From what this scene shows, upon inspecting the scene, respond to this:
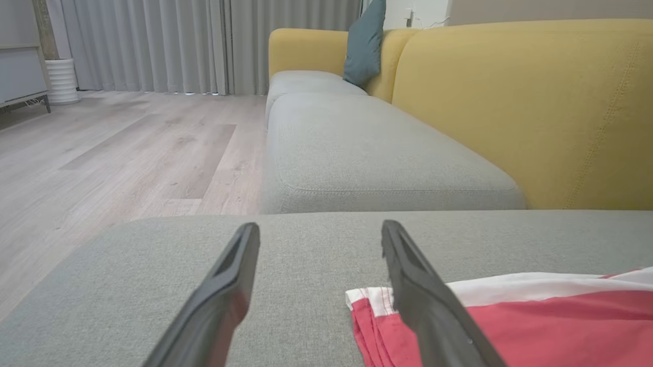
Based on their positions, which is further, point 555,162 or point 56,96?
point 56,96

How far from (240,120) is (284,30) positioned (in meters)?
0.884

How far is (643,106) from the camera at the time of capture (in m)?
0.558

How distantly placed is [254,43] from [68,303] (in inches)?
141.71

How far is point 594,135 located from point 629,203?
183 millimetres

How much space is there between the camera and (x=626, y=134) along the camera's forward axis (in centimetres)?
57.8

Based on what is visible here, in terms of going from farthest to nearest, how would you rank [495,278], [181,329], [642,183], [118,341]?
1. [642,183]
2. [495,278]
3. [118,341]
4. [181,329]

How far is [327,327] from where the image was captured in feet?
0.809

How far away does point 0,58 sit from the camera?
6.203 ft

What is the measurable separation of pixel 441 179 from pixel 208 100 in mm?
2980

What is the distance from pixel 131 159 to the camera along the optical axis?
158.1 centimetres

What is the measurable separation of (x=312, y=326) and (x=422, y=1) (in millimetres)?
2262

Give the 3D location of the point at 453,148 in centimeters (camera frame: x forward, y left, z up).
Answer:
(84.0, -33.5, 9.1)

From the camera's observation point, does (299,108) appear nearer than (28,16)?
Yes

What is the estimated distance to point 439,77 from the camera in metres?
1.162

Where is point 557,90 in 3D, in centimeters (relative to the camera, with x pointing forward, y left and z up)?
(66.5, -48.2, 19.5)

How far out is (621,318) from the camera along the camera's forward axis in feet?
0.739

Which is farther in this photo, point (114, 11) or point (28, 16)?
point (114, 11)

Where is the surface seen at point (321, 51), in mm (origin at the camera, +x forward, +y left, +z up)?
(2688, 47, 1099)

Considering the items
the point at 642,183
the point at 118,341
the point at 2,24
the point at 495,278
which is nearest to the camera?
the point at 118,341

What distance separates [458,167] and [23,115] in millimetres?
3033

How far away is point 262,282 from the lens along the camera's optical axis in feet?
0.963

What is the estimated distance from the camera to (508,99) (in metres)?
0.807
